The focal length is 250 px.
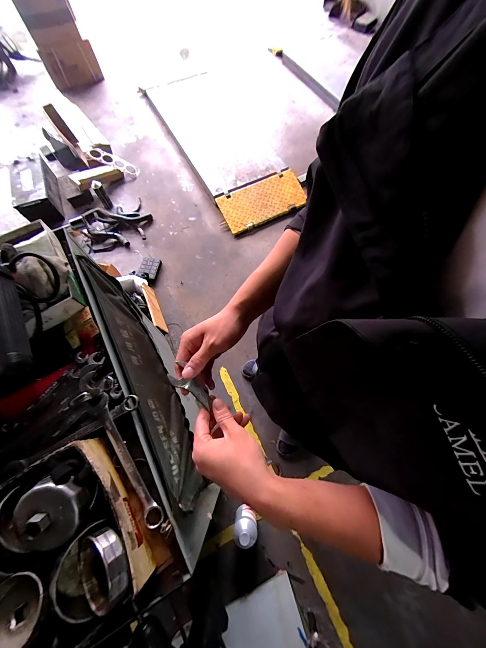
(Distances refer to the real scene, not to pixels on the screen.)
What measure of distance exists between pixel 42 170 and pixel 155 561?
103.82 inches

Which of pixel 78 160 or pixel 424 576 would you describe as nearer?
pixel 424 576

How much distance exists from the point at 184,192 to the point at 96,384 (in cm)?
194.5

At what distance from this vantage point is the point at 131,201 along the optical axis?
2029 mm

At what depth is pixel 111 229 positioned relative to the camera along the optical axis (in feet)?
6.032

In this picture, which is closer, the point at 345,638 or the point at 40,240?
the point at 40,240

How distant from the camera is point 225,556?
3.972ft

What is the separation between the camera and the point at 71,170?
2.104m

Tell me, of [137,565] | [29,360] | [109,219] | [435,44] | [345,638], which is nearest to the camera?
[435,44]

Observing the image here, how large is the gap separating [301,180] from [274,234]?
0.579 metres

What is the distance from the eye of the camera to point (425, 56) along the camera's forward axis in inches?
5.91

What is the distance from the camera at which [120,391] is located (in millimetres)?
441

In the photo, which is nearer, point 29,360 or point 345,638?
point 29,360

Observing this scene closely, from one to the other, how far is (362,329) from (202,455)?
9.51 inches

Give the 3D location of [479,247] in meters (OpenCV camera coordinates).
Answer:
(0.149, -0.048, 0.152)

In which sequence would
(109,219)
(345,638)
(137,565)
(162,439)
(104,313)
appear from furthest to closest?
(109,219) → (345,638) → (104,313) → (162,439) → (137,565)

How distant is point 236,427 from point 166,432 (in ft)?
0.729

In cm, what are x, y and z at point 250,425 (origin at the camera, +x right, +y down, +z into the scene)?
(4.5, 53.4, 132.4)

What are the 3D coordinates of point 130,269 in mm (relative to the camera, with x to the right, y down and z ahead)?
(-742, -368, 1657)

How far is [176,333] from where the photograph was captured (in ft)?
4.931

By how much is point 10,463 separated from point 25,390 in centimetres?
11.7

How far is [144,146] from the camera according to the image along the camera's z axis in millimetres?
2220

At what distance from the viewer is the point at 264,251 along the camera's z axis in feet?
5.687
